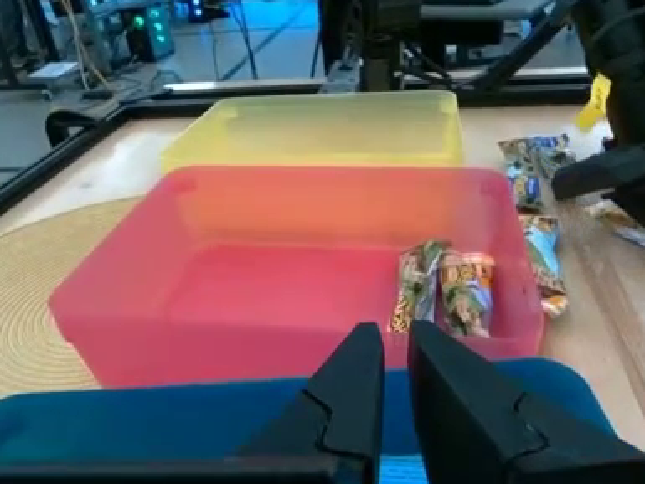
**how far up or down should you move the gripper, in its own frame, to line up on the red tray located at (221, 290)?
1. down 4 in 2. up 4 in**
1.

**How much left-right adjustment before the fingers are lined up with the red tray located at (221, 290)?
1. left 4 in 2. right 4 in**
1.

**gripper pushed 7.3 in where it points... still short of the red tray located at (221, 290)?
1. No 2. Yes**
2.

